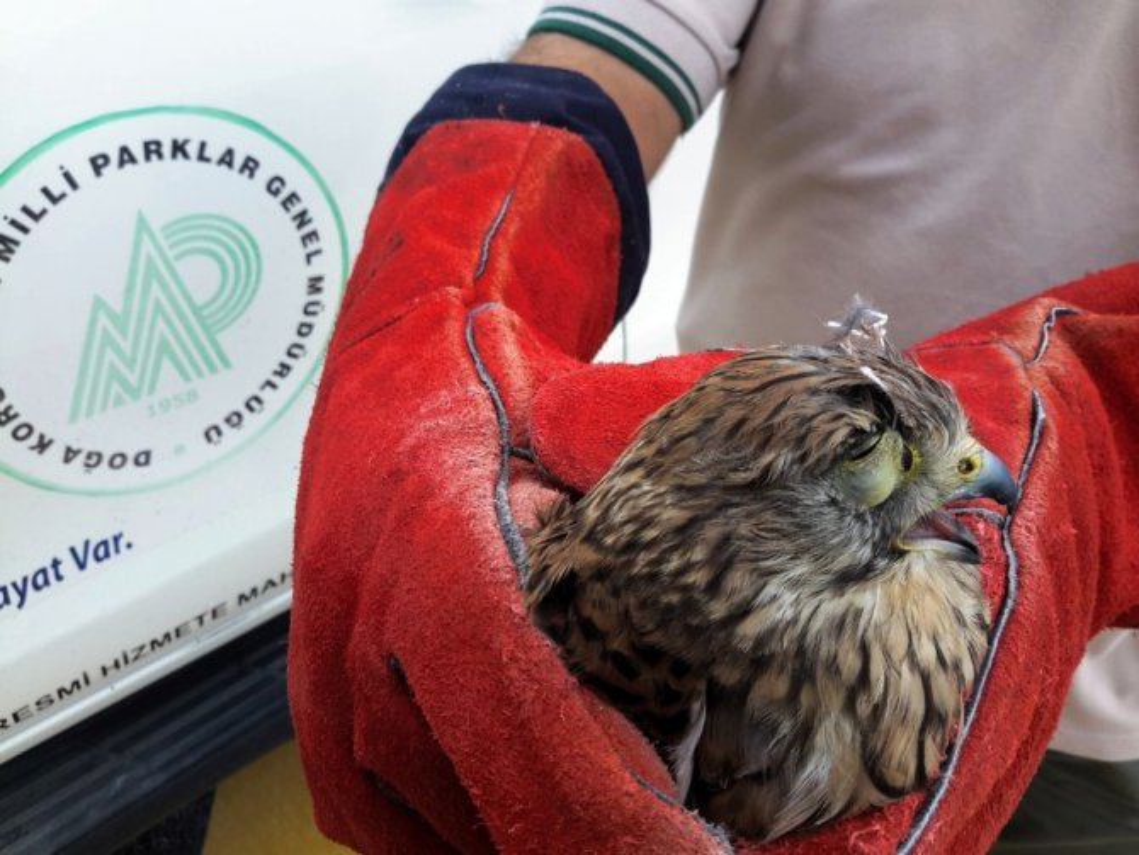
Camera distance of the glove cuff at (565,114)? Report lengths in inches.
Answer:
approximately 31.1 inches
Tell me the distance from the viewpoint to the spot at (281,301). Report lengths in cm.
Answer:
approximately 92.5 centimeters
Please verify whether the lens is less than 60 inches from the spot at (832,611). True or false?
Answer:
true
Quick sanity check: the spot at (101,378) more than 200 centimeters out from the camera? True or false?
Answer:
false
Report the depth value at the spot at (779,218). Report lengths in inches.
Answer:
approximately 38.2 inches
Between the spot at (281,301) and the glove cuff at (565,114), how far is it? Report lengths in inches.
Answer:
approximately 8.8 inches
